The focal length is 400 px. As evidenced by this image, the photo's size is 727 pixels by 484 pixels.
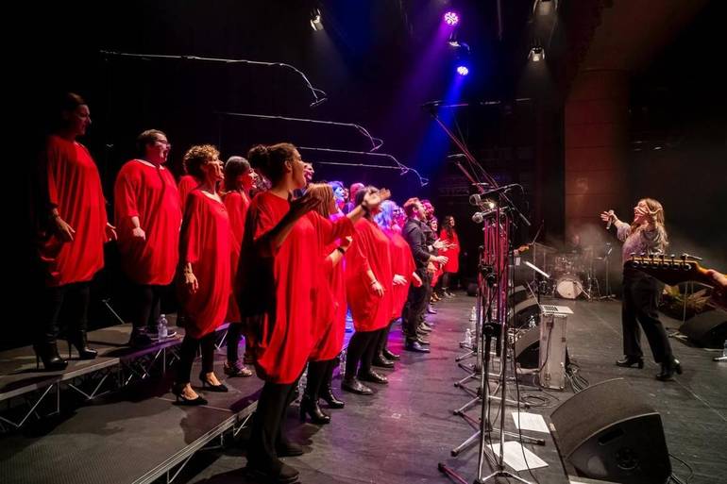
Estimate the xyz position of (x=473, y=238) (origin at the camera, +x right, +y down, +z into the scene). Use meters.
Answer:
(4.34, -0.15, 15.68)

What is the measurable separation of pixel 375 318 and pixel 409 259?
4.62 feet

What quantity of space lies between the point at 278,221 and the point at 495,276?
1726 millimetres

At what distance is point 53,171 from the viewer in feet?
9.30

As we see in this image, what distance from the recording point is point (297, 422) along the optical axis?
11.3ft

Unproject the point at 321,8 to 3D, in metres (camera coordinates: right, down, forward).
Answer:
(-0.88, -4.90, 8.34)

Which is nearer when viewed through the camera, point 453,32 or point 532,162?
point 453,32

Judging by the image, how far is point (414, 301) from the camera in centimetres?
607

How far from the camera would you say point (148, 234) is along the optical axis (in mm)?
3443

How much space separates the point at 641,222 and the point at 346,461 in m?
4.71

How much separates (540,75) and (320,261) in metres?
13.6

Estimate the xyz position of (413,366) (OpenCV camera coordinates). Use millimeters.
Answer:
(650, 1633, 5203)

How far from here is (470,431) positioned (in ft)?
11.0

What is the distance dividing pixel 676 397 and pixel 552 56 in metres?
11.0

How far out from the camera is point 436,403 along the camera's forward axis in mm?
3977

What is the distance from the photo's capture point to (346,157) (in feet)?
33.3

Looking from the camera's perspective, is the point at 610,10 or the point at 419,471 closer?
the point at 419,471

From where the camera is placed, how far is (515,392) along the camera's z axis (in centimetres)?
434

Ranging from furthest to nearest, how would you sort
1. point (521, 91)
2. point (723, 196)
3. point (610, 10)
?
point (521, 91)
point (723, 196)
point (610, 10)

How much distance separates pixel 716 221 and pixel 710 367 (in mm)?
7879

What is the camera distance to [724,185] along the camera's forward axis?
10.6 meters

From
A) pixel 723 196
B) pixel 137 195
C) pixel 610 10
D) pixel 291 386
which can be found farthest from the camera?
pixel 723 196

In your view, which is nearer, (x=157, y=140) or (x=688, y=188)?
(x=157, y=140)
